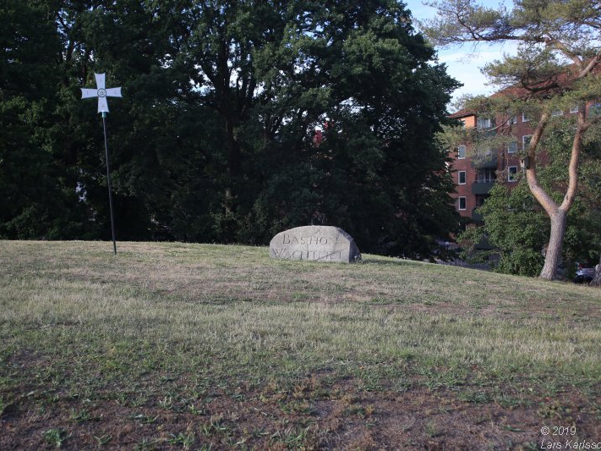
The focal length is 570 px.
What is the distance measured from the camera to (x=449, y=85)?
3063 centimetres

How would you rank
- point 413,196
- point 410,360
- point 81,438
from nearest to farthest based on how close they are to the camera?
point 81,438 → point 410,360 → point 413,196

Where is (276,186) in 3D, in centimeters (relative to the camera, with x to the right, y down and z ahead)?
(-110, -181, 2632)

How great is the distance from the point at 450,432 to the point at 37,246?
1484cm

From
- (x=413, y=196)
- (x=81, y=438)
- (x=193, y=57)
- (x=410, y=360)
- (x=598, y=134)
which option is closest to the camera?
(x=81, y=438)

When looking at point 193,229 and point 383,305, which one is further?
point 193,229

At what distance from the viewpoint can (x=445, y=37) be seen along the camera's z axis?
23.2m

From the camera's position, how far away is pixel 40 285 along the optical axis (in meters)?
9.57

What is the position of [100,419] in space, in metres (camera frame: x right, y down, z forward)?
(-1.47, 1.42, 4.13)

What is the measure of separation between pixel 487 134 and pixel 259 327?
64.1 ft

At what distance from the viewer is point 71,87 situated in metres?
27.3

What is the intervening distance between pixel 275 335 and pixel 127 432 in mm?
2801

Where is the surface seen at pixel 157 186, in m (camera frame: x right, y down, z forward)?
(-7.07, -1.92, 27.98)

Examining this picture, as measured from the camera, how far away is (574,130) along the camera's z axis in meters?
24.1

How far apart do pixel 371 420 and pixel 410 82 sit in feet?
80.5

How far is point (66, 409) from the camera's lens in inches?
166

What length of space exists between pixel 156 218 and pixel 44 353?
31.6 meters

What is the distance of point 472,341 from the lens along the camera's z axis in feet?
22.3

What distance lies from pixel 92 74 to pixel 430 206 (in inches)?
862

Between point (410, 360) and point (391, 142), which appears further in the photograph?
point (391, 142)

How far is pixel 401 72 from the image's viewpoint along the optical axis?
25.1 metres

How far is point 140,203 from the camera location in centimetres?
3269

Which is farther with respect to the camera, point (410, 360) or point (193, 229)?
point (193, 229)
